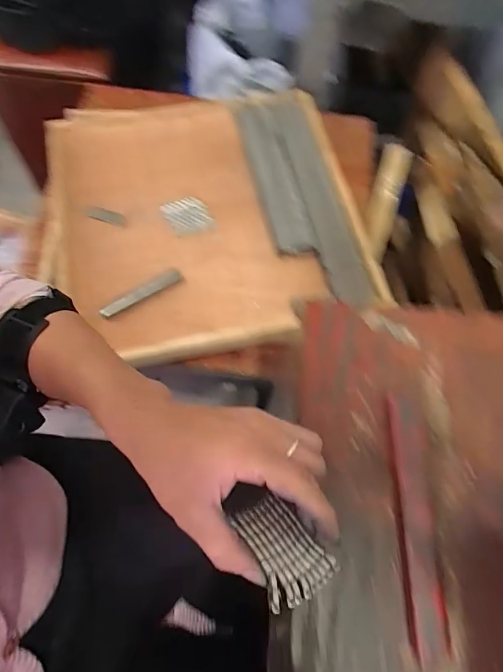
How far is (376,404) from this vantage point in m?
0.299

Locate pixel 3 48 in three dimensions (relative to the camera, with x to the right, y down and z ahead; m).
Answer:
(-0.559, -0.647, 0.957)

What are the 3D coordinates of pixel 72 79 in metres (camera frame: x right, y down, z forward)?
(-0.380, -0.544, 0.905)

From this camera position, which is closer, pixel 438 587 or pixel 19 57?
pixel 438 587

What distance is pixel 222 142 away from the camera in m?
0.643

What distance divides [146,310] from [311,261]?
8.84 inches

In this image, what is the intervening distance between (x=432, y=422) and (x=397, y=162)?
50.8cm

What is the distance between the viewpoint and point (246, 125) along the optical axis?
0.660 metres

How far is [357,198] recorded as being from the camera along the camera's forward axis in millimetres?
724

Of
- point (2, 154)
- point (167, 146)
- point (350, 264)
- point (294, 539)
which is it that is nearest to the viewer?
point (294, 539)

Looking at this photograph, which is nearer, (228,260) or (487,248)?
(487,248)

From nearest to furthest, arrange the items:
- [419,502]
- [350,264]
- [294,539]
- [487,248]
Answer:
[294,539] < [419,502] < [487,248] < [350,264]

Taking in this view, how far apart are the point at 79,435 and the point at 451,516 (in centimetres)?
41.1

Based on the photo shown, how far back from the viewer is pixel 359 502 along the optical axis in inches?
11.00

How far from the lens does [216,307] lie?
1.787 ft

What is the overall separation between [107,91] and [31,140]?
411 millimetres

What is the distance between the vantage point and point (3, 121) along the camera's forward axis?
1.035 metres

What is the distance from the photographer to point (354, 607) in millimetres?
257

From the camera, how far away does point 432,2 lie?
0.577m

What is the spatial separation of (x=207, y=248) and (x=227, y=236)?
1.33 inches

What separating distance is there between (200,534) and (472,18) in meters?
0.750

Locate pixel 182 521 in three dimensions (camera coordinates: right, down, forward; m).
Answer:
(-0.038, 0.102, 0.234)

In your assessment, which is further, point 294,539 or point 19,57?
point 19,57
